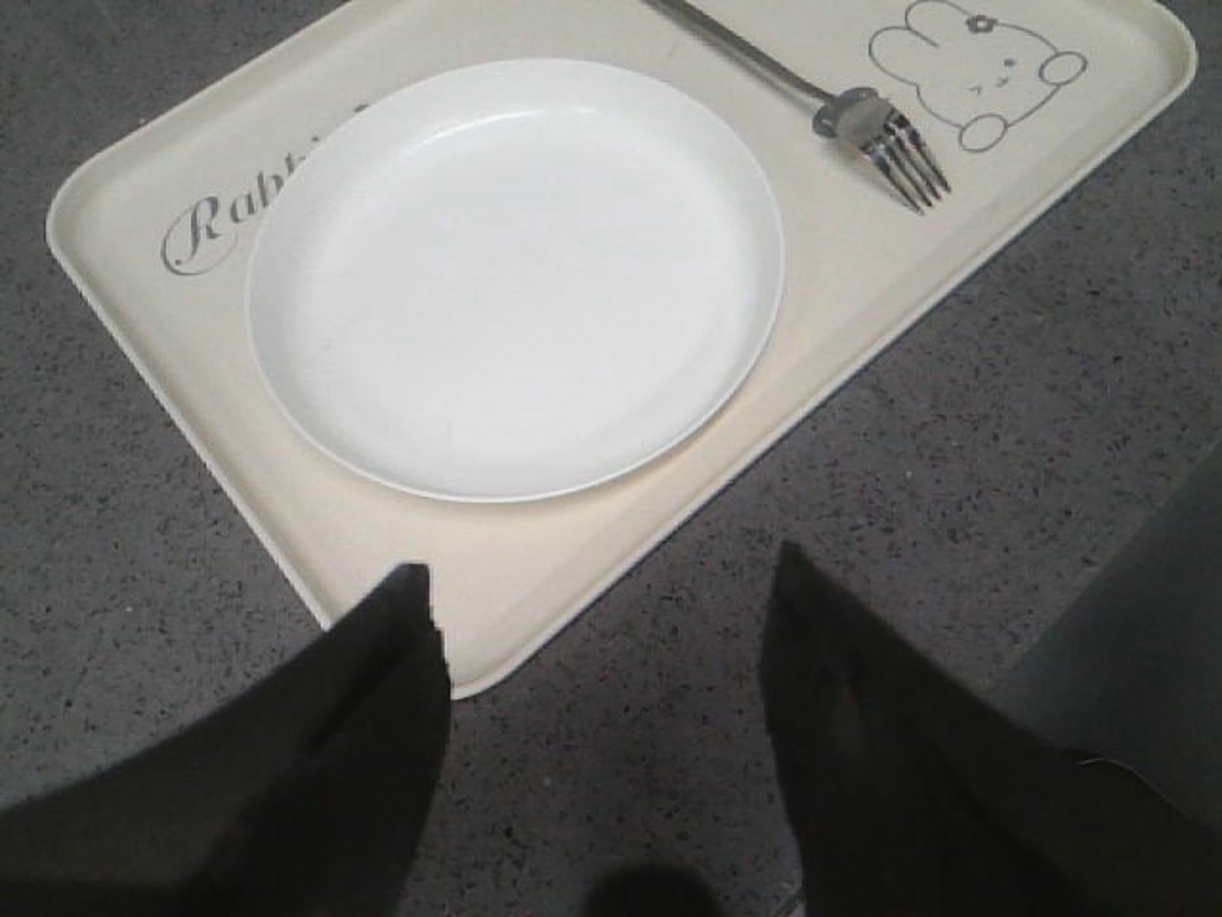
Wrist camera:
Question: What's the white plate's width, in cm? Just the number.
Answer: 18.4

